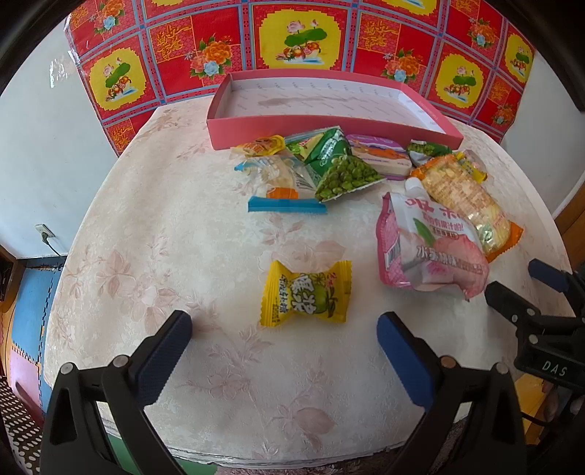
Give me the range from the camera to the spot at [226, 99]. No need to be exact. 24 cm
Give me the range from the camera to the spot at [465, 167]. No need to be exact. 14 cm
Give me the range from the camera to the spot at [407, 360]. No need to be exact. 7 cm
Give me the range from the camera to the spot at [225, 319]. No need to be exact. 12 cm
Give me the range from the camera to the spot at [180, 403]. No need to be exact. 9 cm
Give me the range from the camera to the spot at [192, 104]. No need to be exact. 26 cm
